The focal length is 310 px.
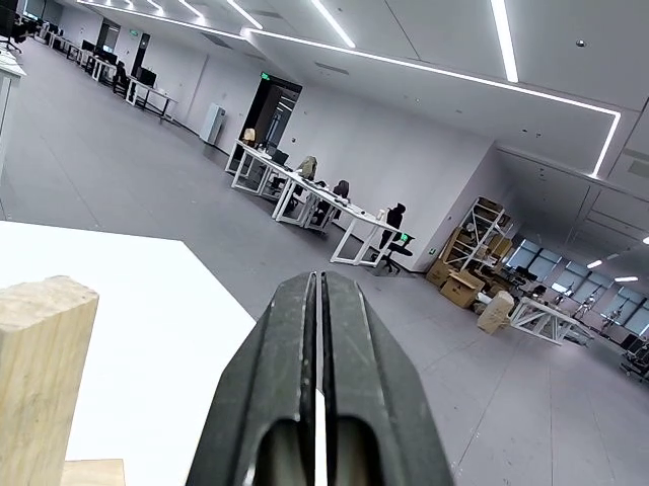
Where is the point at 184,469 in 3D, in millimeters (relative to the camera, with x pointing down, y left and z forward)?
(201, 133, 298)

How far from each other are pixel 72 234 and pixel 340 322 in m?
0.67

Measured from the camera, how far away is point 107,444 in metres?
0.28

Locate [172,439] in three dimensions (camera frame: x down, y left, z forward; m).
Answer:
(0.184, 0.153, 0.319)

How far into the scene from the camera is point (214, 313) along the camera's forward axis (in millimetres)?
542

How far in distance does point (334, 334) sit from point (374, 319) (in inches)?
0.41

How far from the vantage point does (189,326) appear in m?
0.48

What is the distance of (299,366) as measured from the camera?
62mm

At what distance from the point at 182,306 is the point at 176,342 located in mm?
91

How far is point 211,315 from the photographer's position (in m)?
0.53

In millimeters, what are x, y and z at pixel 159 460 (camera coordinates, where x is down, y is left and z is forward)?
(190, 155, 295)

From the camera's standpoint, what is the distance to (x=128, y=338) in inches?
16.08

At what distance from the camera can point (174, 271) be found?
598 millimetres

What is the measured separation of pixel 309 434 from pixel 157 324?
467 mm

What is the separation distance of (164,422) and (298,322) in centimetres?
34.5

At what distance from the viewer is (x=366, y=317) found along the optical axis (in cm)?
7.0

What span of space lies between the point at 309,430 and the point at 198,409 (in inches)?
14.39

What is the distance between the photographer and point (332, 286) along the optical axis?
3.17 inches
